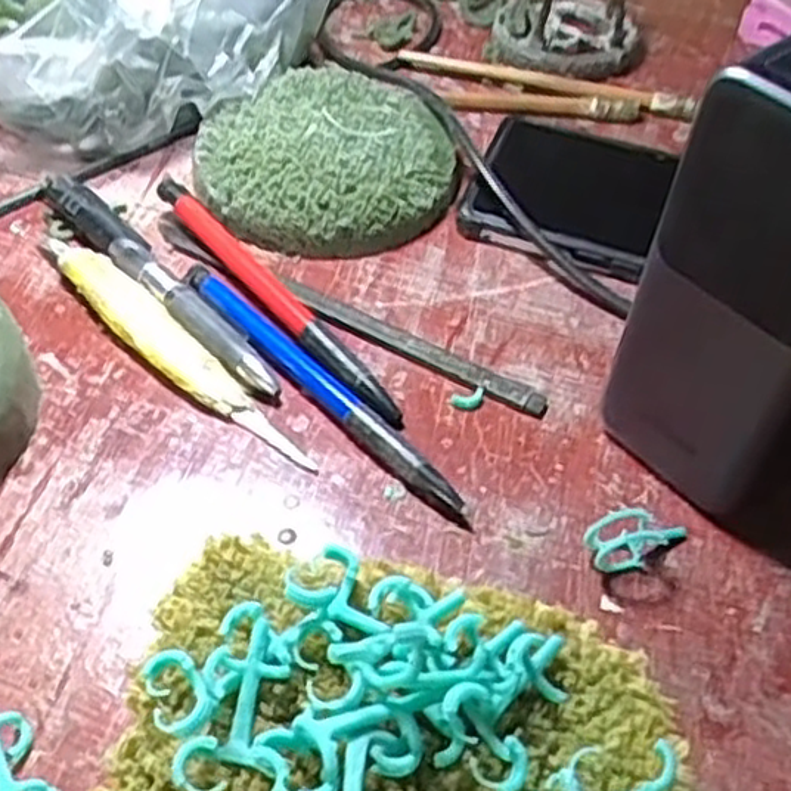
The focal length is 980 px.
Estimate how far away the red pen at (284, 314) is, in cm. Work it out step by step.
Edge pixels: (160, 182), (403, 425)
True span across the view ≈ 12.6 cm
Span in the image = √((403 - 160)² + (425 - 182)²) = 344 px
Distance from the camera = focal length · true span / span in the image = 980 · 12.6 / 344 = 35.9 cm
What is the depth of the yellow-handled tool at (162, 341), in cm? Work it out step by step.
Edge pixels: (68, 243), (299, 468)
True span across the view ≈ 11.3 cm
Span in the image = √((299 - 68)² + (468 - 243)²) = 322 px
Distance from the camera = focal length · true span / span in the image = 980 · 11.3 / 322 = 34.4 cm
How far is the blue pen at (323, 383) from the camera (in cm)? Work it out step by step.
Edge pixels: (187, 273), (471, 525)
True span across the view ≈ 12.9 cm
Span in the image = √((471 - 187)² + (525 - 273)²) = 380 px
Distance from the camera = focal length · true span / span in the image = 980 · 12.9 / 380 = 33.3 cm
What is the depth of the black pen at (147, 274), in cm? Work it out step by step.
Edge pixels: (47, 177), (279, 395)
True span across the view ≈ 11.8 cm
Span in the image = √((279 - 47)² + (395 - 177)²) = 318 px
Distance from the camera = focal length · true span / span in the image = 980 · 11.8 / 318 = 36.4 cm
